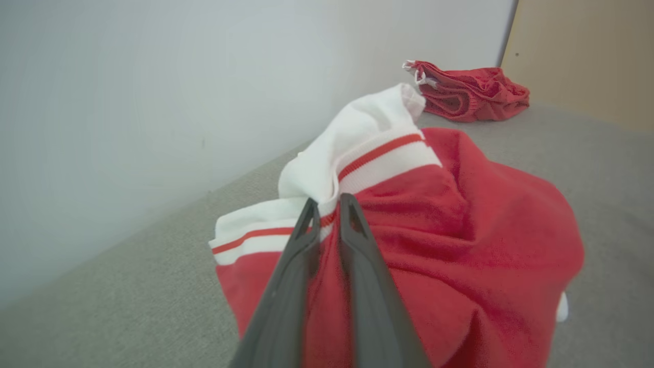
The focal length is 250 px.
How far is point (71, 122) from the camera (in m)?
0.295
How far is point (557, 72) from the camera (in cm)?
94.3
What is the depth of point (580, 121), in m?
0.371
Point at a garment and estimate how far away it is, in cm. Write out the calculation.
Position in the image: (473, 95)
Edges: (462, 122), (466, 70)
Size in pixels = √((466 − 462)² + (122 − 70)²) = 52 px
Actual size ≈ 7.0 cm
Depth = focal length × actual size / size in pixels = 250 × 7.0 / 52 = 33.7 cm
